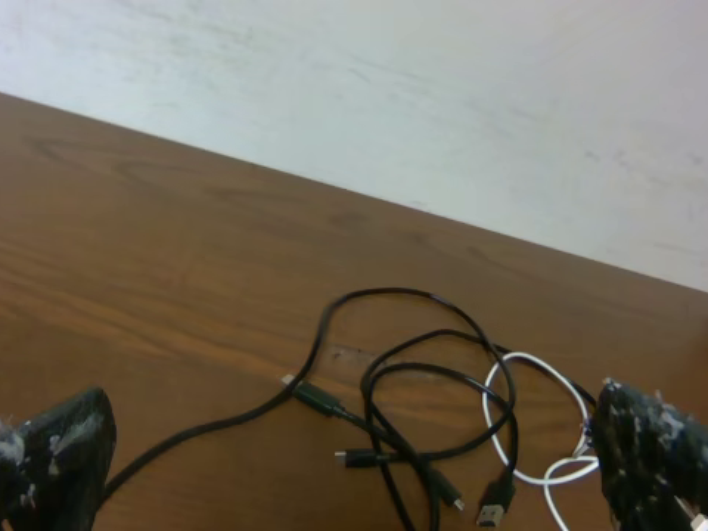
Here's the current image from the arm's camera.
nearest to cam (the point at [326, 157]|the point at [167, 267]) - The point at [167, 267]
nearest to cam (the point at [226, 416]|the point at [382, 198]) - The point at [226, 416]
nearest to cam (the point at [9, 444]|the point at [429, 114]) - The point at [9, 444]
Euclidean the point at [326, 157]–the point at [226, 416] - 15.1 inches
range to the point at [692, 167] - 23.4 inches
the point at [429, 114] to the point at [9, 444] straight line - 21.8 inches
